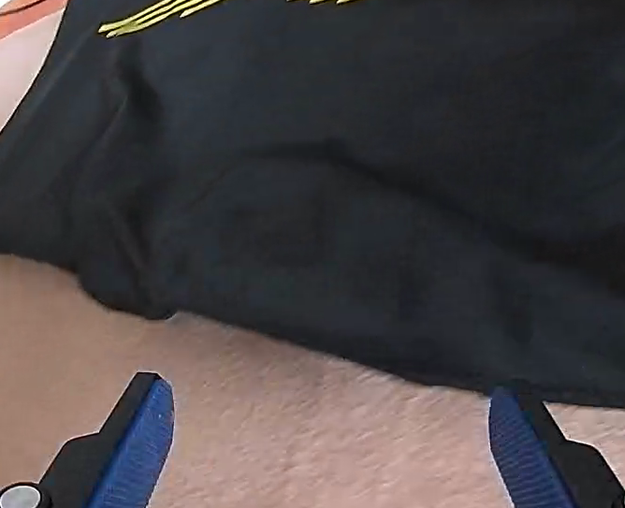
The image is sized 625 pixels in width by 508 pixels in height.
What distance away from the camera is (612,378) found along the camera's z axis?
0.419 feet

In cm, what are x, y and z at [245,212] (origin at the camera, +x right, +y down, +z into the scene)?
(-2.4, -1.5, 21.0)

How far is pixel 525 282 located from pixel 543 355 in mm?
21

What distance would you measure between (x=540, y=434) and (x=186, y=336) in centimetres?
14.4

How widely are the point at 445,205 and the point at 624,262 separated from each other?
0.057 meters

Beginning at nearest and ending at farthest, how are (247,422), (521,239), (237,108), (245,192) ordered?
(521,239), (247,422), (245,192), (237,108)

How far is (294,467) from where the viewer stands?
0.165 meters

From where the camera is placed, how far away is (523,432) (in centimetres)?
9.4

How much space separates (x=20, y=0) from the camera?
525 mm

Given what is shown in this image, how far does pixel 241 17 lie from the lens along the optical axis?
27.6 cm

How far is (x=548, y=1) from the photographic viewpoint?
0.655 ft

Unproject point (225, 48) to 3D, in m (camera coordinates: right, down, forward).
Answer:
(-0.042, -0.100, 0.268)

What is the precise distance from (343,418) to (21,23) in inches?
19.61

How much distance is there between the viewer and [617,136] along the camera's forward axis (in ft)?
0.528

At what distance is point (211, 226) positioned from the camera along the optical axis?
213 mm

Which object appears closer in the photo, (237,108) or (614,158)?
(614,158)

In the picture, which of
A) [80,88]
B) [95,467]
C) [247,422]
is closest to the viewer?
[95,467]

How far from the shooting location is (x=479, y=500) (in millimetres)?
140

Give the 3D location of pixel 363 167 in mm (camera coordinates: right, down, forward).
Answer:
(17, -30, 197)

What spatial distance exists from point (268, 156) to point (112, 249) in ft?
0.245

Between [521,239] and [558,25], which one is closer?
[521,239]

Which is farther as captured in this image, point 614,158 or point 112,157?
point 112,157

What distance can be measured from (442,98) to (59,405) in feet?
0.624
